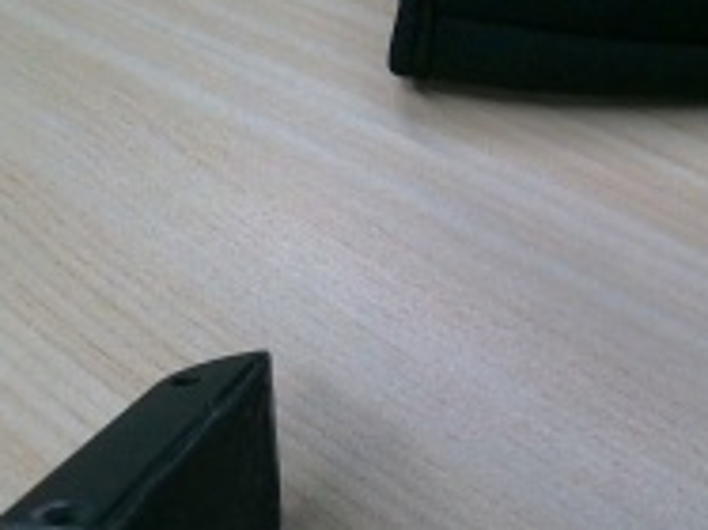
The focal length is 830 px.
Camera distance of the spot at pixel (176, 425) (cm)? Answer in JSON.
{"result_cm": 8}
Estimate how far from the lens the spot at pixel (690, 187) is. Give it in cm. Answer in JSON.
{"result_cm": 12}
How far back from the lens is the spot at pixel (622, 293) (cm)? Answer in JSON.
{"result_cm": 11}
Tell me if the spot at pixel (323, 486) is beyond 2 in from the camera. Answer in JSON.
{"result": true}
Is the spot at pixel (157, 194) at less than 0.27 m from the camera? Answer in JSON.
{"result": true}
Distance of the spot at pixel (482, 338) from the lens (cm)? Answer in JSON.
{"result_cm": 12}
